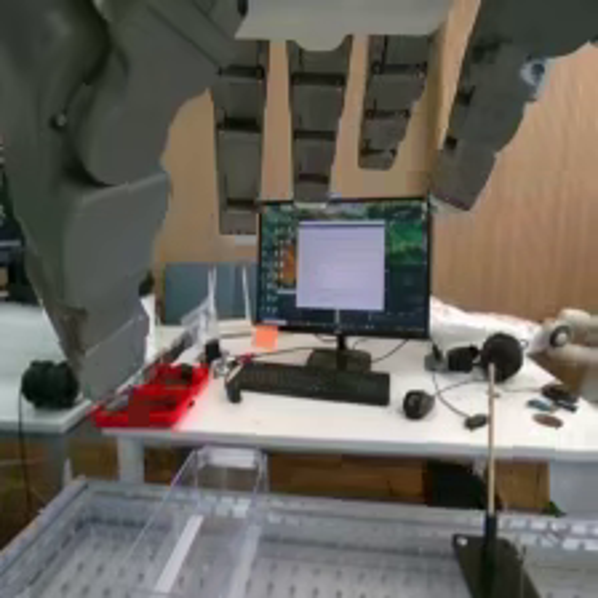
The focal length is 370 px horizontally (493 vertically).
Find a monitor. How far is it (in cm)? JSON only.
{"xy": [343, 268], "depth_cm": 113.3}
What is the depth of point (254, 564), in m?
0.419
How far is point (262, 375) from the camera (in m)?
1.054
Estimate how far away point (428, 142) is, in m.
2.689
